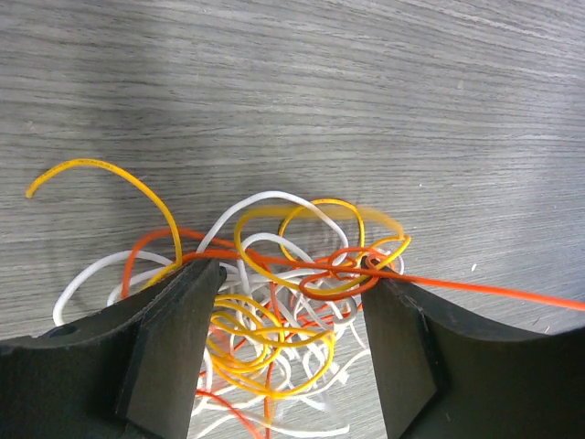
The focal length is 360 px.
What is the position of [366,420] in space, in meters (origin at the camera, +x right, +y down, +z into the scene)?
(0.055, 0.151, 0.271)

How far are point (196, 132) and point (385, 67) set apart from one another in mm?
84

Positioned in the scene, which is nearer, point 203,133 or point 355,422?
point 203,133

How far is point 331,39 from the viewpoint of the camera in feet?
0.448

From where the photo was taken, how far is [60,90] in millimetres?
106

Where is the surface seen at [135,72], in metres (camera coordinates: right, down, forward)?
(-0.050, -0.047, 0.113)

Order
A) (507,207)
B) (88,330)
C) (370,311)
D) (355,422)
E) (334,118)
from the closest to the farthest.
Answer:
(88,330), (370,311), (334,118), (507,207), (355,422)

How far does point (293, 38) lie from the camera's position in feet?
0.427

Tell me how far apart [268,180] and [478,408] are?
4.33 inches

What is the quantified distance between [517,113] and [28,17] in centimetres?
22.5

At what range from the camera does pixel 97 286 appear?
0.137 meters

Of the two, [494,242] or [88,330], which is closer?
[88,330]

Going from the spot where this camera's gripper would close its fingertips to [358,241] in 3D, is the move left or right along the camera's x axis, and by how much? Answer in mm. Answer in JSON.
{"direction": "right", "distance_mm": 37}

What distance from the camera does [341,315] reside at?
0.648 ft

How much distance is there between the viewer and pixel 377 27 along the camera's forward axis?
143 millimetres

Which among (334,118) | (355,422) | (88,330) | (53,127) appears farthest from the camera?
(355,422)

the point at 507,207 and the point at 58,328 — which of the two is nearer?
the point at 58,328

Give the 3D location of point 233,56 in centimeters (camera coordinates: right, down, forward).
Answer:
(-2.1, -5.7, 12.4)

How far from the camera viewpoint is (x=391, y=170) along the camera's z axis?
6.98 inches

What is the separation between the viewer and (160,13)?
10.9 centimetres

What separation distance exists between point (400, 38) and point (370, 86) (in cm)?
2.3

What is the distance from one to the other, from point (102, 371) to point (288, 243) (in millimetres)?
105

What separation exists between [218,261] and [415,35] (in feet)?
0.417

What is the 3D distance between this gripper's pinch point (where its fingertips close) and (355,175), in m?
0.055

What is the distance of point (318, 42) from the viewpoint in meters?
0.135

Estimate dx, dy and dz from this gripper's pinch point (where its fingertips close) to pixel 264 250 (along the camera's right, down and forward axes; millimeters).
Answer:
(-10, -5, 14)

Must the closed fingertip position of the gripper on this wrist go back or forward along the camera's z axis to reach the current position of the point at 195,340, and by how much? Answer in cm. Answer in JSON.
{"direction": "back", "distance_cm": 2.8}
